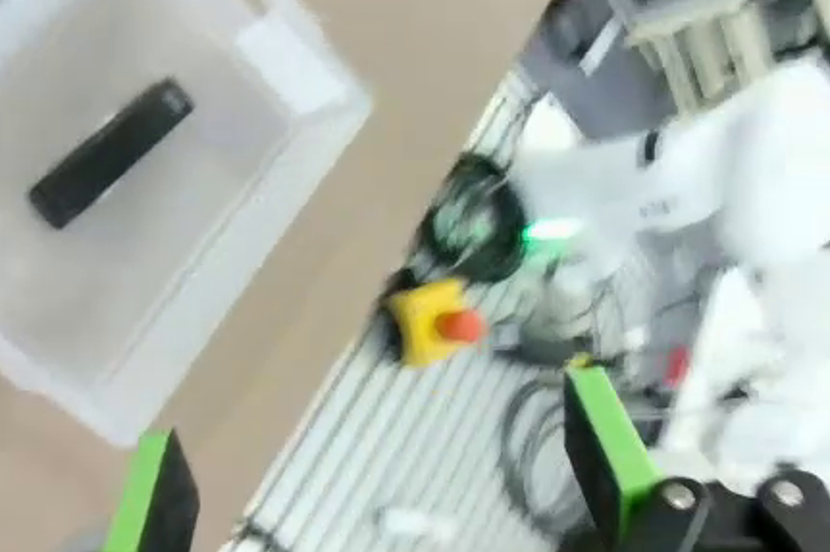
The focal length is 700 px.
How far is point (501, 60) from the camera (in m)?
0.70
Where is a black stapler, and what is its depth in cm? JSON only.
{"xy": [108, 154], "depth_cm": 40.8}
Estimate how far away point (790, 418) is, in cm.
84.1
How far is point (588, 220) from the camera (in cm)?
78.8
